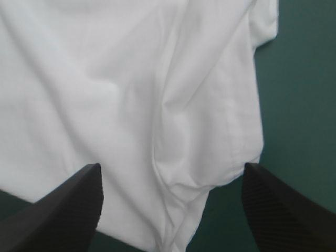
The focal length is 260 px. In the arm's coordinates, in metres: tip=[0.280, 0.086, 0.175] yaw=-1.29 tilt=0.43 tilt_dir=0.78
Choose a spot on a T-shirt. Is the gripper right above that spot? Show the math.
T-shirt: at (105, 79)
Spot straight below the gripper: (192, 154)
Offset right in the image ≈ -0.078 m
Offset up in the image ≈ 0.063 m
Image right, in the arm's axes = (cos(yaw), sin(yaw)) = (cos(-1.29), sin(-1.29)) = (0.277, -0.961)
Image up, in the arm's axes = (-sin(yaw), cos(yaw)) = (0.961, 0.277)
Move = offset right × image right + offset up × image up = -0.078 × (0.277, -0.961) + 0.063 × (0.961, 0.277) = (0.039, 0.092) m
Target = tip + move = (0.280, 0.086) + (0.039, 0.092) = (0.319, 0.178) m
Distance to move = √(0.039² + 0.092²) = 0.100 m
Lined up (within 0.02 m)? 0.100 ≥ 0.02, so no
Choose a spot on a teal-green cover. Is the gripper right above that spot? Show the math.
Teal-green cover: at (304, 105)
Spot straight below the gripper: (192, 154)
Offset right in the image ≈ 0.085 m
Offset up in the image ≈ 0.041 m
Image right, in the arm's axes = (cos(yaw), sin(yaw)) = (cos(-1.29), sin(-1.29)) = (0.277, -0.961)
Image up, in the arm's axes = (-sin(yaw), cos(yaw)) = (0.961, 0.277)
Move = offset right × image right + offset up × image up = 0.085 × (0.277, -0.961) + 0.041 × (0.961, 0.277) = (0.063, -0.070) m
Target = tip + move = (0.280, 0.086) + (0.063, -0.070) = (0.343, 0.016) m
Distance to move = √(0.063² + (-0.070)²) = 0.094 m
Lined up (within 0.02 m)? 0.094 ≥ 0.02, so no
